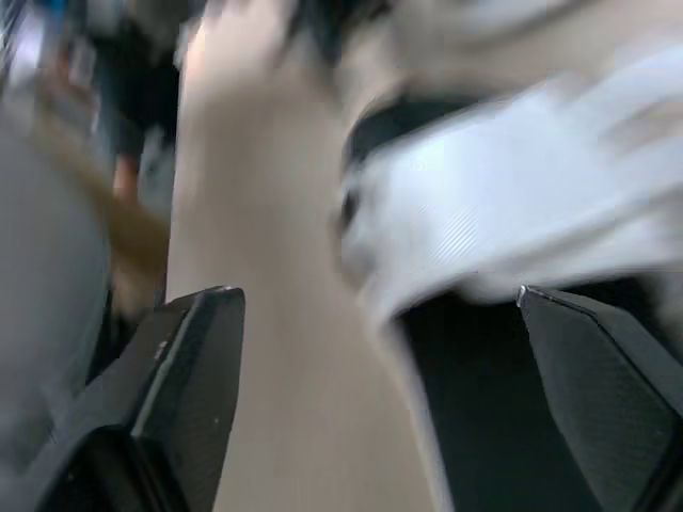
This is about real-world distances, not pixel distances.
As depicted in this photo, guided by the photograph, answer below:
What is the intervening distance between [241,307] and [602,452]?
0.254 feet

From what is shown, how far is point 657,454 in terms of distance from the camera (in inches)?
2.38

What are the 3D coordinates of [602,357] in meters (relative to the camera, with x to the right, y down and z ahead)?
(0.043, 0.017, 0.070)

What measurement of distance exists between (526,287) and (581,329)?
2.7cm

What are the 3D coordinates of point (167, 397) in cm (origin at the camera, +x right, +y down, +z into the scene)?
(-2.5, 2.0, 5.9)

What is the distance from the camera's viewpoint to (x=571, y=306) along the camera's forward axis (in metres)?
0.082

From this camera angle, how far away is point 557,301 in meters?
0.088

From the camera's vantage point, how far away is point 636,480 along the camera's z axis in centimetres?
6.4

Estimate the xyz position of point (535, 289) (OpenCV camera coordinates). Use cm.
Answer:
(4.5, 0.8, 9.8)

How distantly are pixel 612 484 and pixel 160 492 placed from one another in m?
0.072

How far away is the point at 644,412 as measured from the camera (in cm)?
6.1

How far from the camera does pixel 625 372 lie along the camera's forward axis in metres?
0.064

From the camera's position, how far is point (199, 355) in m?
0.067

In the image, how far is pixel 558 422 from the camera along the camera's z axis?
90 millimetres

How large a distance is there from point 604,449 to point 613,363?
1.7cm

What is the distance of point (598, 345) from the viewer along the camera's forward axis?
71mm
